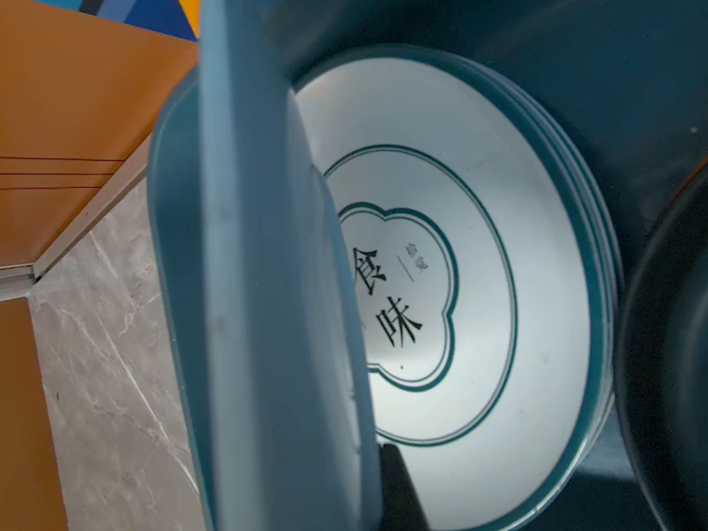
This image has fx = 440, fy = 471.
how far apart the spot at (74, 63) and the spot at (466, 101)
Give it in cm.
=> 28.5 centimeters
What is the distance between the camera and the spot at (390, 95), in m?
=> 0.160 meters
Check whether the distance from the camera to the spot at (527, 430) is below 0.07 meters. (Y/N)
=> N
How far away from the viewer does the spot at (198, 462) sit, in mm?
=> 221 millimeters
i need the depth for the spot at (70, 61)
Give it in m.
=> 0.282 meters
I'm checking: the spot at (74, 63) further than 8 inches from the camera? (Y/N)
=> Y
